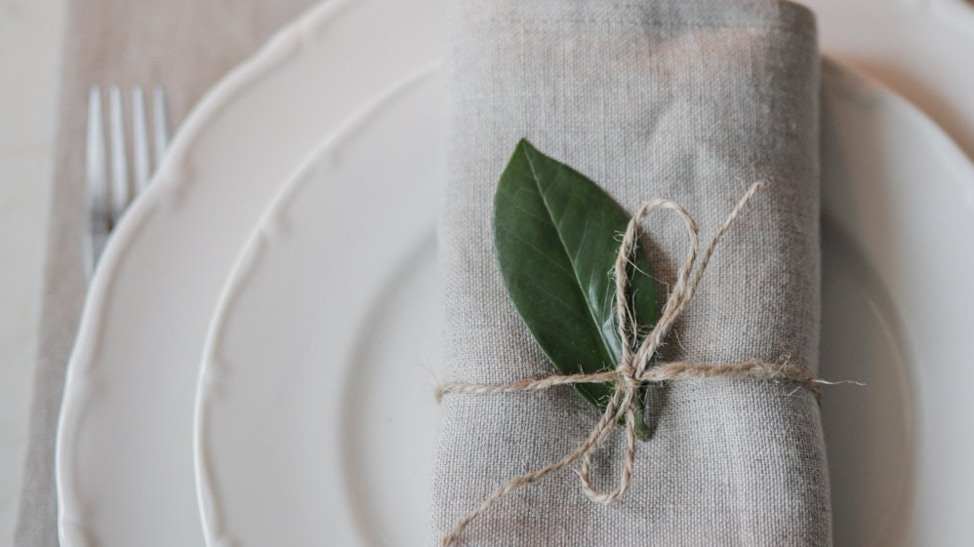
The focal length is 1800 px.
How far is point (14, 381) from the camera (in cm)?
50.1
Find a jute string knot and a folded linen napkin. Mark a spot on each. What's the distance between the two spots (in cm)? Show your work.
Jute string knot: at (632, 366), depth ≈ 41.1 cm
Folded linen napkin: at (714, 500), depth ≈ 40.7 cm
Difference across the image ≈ 3.5 cm
Depth difference = 41.1 − 40.7 = 0.4 cm
Total distance = √(difference across the image² + depth difference²) = √(3.5² + 0.4²) = 3.5 cm
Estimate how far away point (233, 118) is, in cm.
47.4
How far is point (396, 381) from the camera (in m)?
0.45
